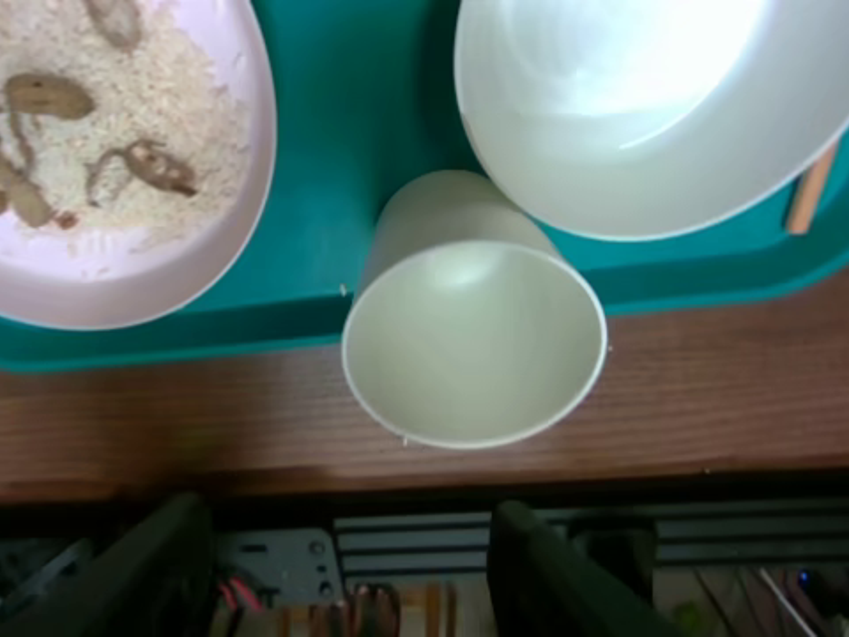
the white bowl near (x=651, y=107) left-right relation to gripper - right
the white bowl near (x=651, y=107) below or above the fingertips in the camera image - above
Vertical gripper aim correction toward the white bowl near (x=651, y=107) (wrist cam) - up
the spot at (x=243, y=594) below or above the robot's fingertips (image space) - below
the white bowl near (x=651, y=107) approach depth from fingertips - 15.0 centimeters
